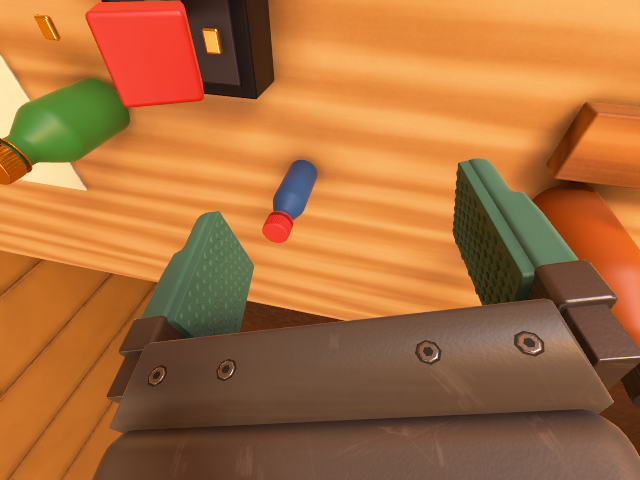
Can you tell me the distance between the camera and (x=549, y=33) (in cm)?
21.0

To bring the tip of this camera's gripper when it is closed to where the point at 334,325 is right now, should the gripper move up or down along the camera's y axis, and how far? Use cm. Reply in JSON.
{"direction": "down", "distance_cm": 2.7}

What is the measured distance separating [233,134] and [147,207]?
0.667 feet

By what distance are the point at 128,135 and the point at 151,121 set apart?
1.72 inches

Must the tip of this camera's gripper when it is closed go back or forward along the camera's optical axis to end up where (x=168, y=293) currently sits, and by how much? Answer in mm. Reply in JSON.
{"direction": "back", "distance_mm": 33}

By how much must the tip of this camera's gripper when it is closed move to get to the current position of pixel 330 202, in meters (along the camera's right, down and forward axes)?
(0.004, -0.037, 0.224)

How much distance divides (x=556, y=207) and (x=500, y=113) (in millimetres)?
97

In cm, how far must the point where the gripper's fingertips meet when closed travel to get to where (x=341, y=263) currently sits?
29.9

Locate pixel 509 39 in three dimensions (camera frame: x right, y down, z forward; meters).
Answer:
(0.136, -0.144, 0.217)

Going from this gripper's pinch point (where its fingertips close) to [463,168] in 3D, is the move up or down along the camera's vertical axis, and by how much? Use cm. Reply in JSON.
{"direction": "up", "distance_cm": 1.7}

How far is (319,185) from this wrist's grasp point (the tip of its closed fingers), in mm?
217

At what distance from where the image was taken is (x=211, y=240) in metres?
0.12

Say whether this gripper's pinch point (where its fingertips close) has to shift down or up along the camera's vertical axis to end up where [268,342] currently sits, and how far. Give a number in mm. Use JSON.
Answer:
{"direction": "down", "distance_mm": 31}

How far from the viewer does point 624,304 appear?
19.8 cm

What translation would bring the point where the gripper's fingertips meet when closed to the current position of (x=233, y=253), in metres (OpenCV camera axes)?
(-0.047, 0.014, 0.002)

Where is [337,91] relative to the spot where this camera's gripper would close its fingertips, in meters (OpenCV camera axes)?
(0.007, -0.124, 0.136)

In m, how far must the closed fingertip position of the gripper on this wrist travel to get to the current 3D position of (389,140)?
0.19

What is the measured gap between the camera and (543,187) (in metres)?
0.29

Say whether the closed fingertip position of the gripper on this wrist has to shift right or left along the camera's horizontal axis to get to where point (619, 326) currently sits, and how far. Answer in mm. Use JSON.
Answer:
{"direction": "right", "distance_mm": 51}

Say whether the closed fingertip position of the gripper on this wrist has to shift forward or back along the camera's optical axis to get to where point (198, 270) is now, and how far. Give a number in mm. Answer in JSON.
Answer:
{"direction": "back", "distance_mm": 25}
